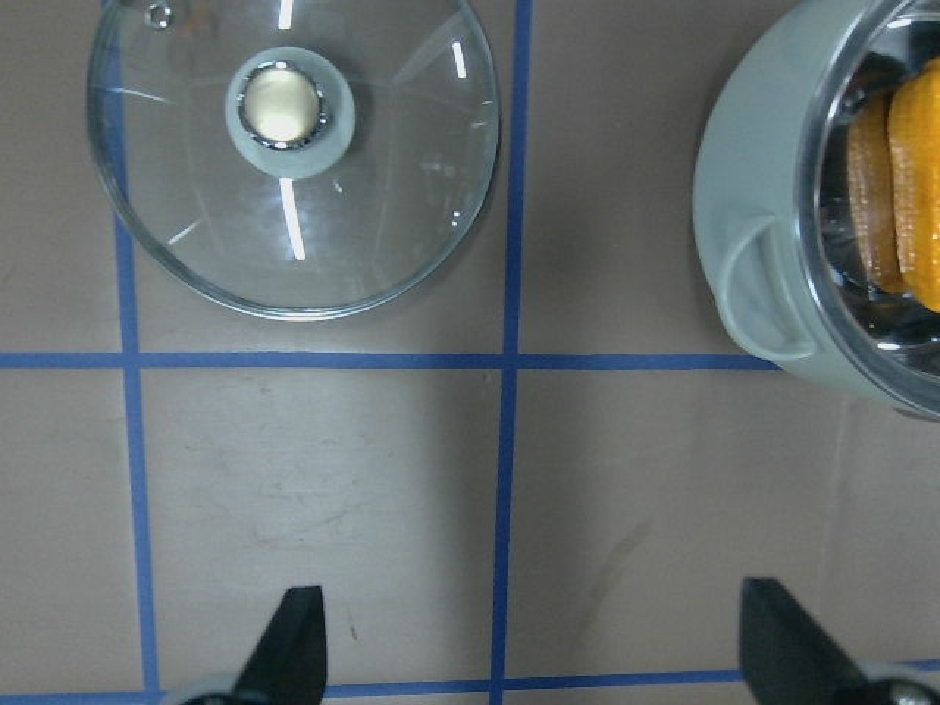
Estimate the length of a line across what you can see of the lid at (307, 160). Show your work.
Real span ~ 23.6 cm
Edge pixels: (96, 160), (494, 160)
Span in pixels = 494 - 96 = 398 px
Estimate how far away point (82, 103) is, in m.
0.398
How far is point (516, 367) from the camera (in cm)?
44.9
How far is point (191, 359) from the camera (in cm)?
43.1
